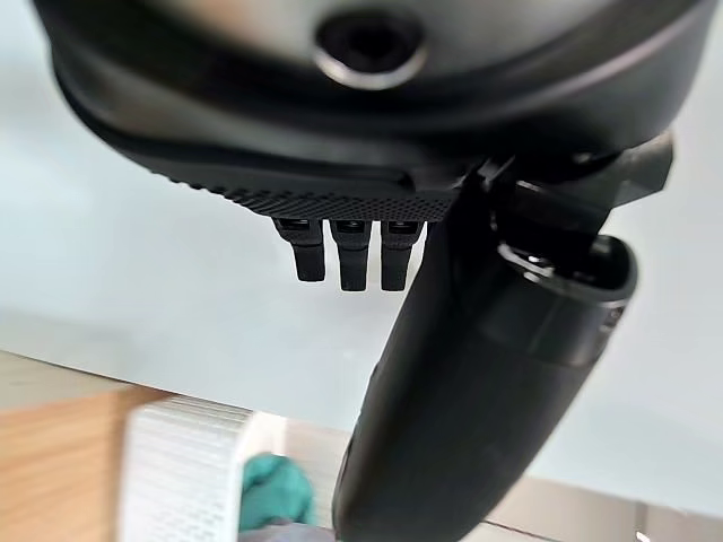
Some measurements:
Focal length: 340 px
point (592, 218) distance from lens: 62 mm.
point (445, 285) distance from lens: 70 mm.
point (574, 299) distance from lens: 61 mm.
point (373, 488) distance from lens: 93 mm.
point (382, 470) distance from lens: 90 mm.
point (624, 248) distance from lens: 69 mm.
